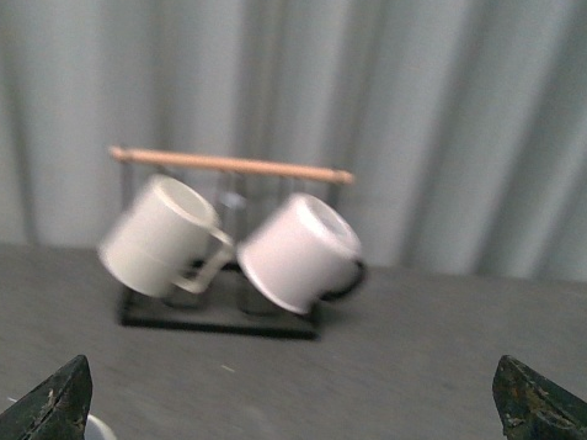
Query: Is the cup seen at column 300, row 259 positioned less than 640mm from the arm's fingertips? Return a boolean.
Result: true
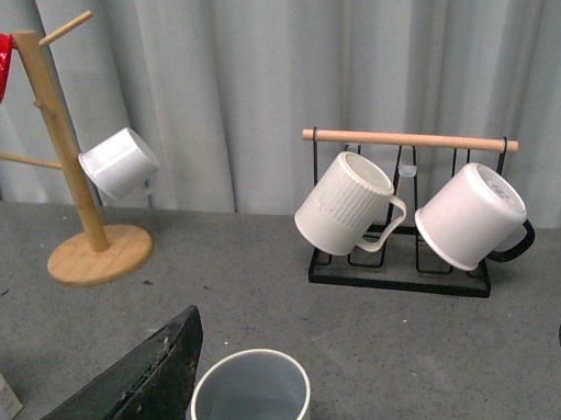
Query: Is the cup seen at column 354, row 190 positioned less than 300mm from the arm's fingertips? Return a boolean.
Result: false
